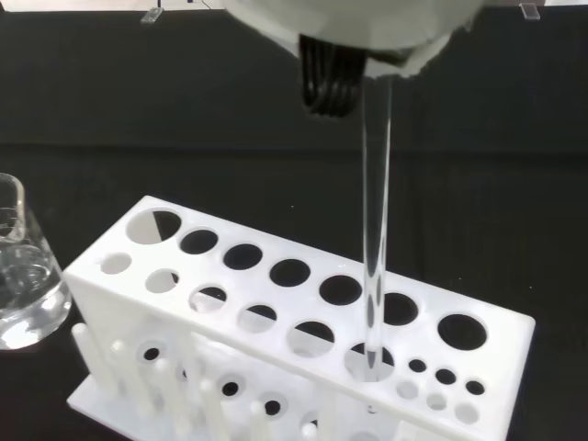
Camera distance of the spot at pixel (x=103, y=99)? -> approx. 61.0 cm
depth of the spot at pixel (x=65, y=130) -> approx. 56.8 cm
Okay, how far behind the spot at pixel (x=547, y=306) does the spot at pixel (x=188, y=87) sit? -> approx. 24.5 cm
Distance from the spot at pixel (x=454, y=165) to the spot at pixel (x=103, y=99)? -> approx. 37.5 cm
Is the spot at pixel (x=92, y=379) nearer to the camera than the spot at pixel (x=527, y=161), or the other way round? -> the spot at pixel (x=92, y=379)
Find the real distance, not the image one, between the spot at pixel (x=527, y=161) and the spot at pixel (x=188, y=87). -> approx. 35.8 cm
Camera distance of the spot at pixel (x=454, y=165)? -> approx. 49.5 cm
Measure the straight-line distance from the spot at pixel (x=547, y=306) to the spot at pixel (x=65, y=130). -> approx. 46.6 cm
